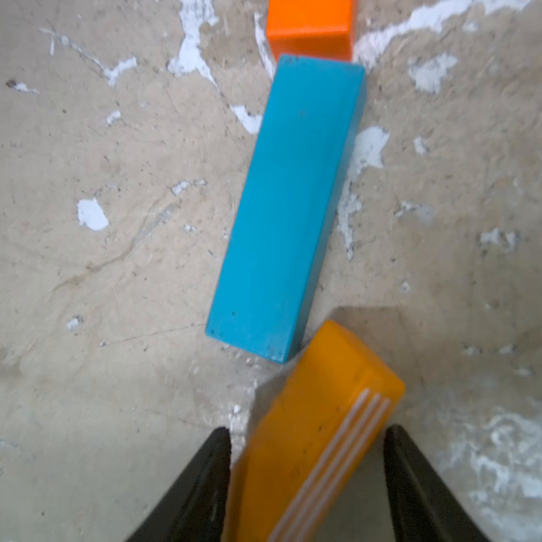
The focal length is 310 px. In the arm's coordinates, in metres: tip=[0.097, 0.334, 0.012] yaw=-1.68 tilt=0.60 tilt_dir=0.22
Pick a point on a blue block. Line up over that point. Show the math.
Blue block: pixel (267, 283)
Spot straight below the gripper: (307, 444)
Gap right in the image ≈ -0.011 m
Gap up in the image ≈ 0.047 m
Image right, in the arm's axes = (cos(yaw), sin(yaw)) = (cos(-1.68), sin(-1.68)) = (-0.109, -0.994)
Image up, in the arm's axes = (-sin(yaw), cos(yaw)) = (0.994, -0.109)
Move = gap right × image right + gap up × image up = -0.011 × (-0.109, -0.994) + 0.047 × (0.994, -0.109) = (0.048, 0.006) m
Target = tip + move = (0.097, 0.334) + (0.048, 0.006) = (0.145, 0.340) m
Length of the move = √(0.048² + 0.006²) = 0.048 m
Lined up to begin with (within 0.02 m)? 0.048 ≥ 0.02, so no
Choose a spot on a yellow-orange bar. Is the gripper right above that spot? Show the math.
Yellow-orange bar: pixel (267, 484)
Spot straight below the gripper: (307, 444)
Gap right in the image ≈ -0.009 m
Gap up in the image ≈ -0.007 m
Image right, in the arm's axes = (cos(yaw), sin(yaw)) = (cos(-1.68), sin(-1.68)) = (-0.109, -0.994)
Image up, in the arm's axes = (-sin(yaw), cos(yaw)) = (0.994, -0.109)
Move = gap right × image right + gap up × image up = -0.009 × (-0.109, -0.994) + (-0.007) × (0.994, -0.109) = (-0.006, 0.010) m
Target = tip + move = (0.097, 0.334) + (-0.006, 0.010) = (0.091, 0.344) m
Length of the move = √((-0.006)² + 0.010²) = 0.012 m
Lined up (within 0.02 m)? 0.012 < 0.02, so yes
